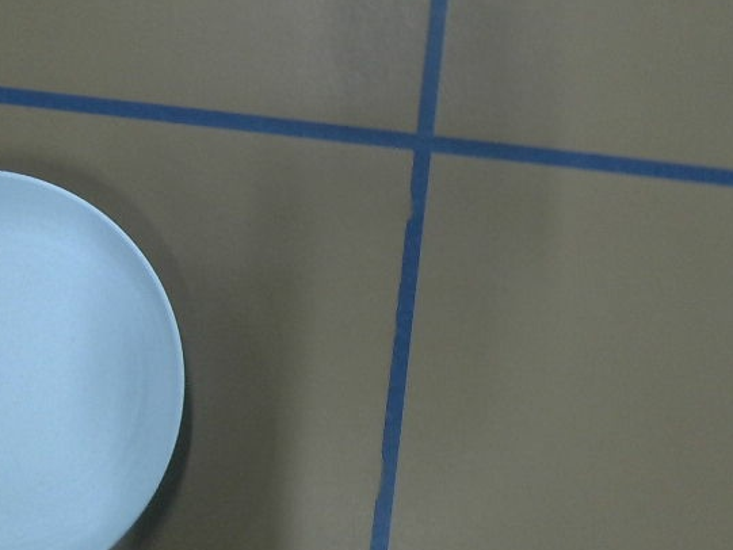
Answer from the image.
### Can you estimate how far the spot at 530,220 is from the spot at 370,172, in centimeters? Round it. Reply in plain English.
The spot at 370,172 and the spot at 530,220 are 10 cm apart.

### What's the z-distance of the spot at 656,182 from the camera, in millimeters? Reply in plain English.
The spot at 656,182 has a depth from the camera of 370 mm.

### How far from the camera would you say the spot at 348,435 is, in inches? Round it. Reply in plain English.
From where the picture was taken, the spot at 348,435 is about 14 in away.

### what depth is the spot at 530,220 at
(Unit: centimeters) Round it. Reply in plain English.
The spot at 530,220 lies at roughly 37 cm from the camera.

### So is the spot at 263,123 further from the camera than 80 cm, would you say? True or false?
false

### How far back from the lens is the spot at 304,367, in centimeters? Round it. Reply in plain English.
The distance from the camera to the spot at 304,367 is 36 cm.

